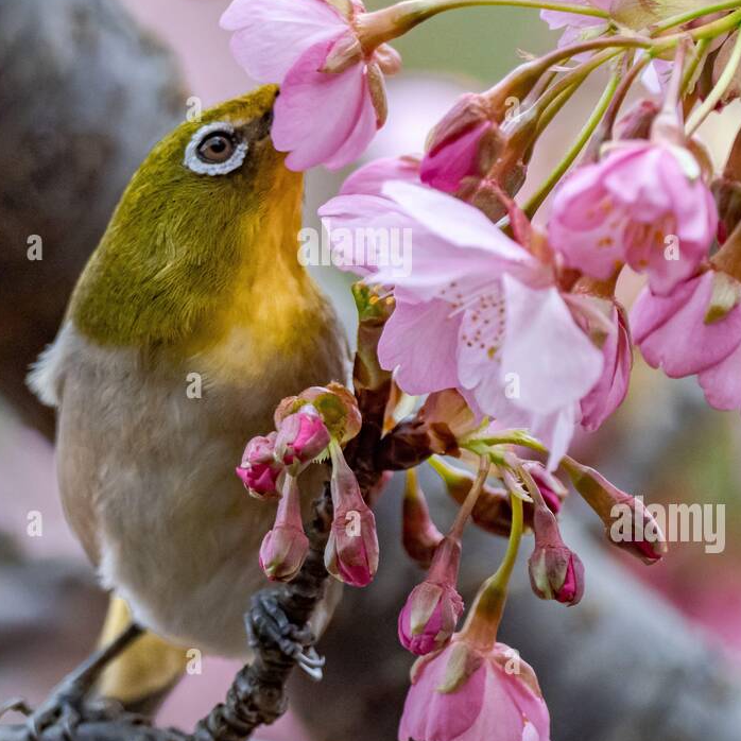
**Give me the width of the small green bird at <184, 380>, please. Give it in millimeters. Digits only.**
45

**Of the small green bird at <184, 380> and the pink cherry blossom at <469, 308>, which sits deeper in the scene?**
small green bird

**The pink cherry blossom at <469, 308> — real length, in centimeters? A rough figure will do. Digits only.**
3

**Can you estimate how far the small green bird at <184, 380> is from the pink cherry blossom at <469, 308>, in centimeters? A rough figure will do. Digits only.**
9

